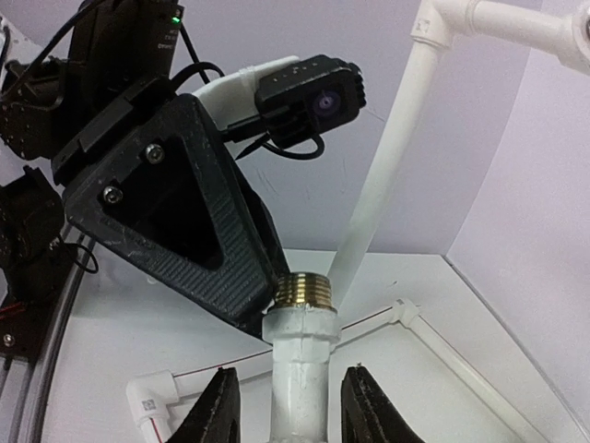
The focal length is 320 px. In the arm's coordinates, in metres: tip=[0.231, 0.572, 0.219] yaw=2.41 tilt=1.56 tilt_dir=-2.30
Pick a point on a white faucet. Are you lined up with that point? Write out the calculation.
White faucet: pixel (300, 362)
Where the gripper would land if lowered vertically: (295, 380)
Gap right in the picture ≈ -0.002 m
Gap up in the picture ≈ -0.003 m
Picture right, in the arm's axes = (cos(yaw), sin(yaw)) = (cos(2.41), sin(2.41)) = (-0.744, 0.668)
Picture up, in the arm's axes = (-sin(yaw), cos(yaw)) = (-0.668, -0.744)
Move = gap right · picture right + gap up · picture up = -0.002 · (-0.744, 0.668) + (-0.003) · (-0.668, -0.744) = (0.003, 0.001) m
Target = tip + move = (0.231, 0.572) + (0.003, 0.001) = (0.234, 0.573) m
Length of the move = √(0.003² + 0.001²) = 0.003 m
Lined up (within 0.02 m)? 0.003 < 0.02, so yes
